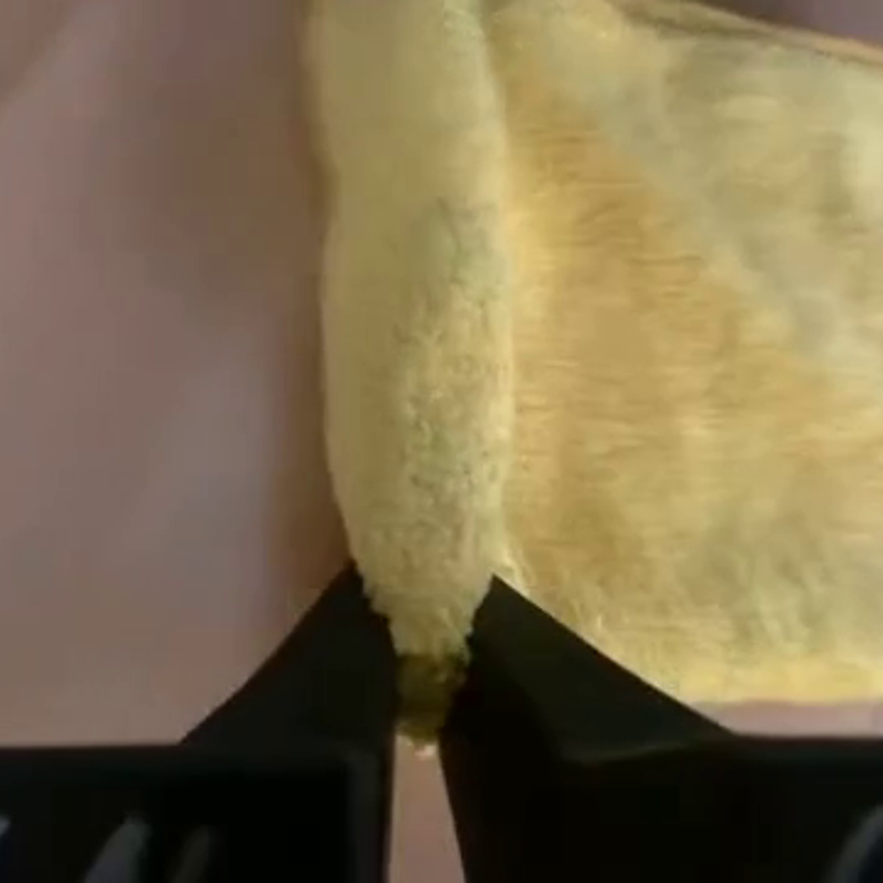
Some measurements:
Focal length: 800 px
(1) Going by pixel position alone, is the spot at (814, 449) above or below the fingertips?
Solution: The spot at (814, 449) appears above the fingertips in the image.
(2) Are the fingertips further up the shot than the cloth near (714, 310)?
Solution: No.
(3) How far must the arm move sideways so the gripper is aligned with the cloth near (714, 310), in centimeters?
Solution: Approximately 6.2 cm to the right.
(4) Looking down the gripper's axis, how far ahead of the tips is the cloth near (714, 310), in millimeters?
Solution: 55 mm.
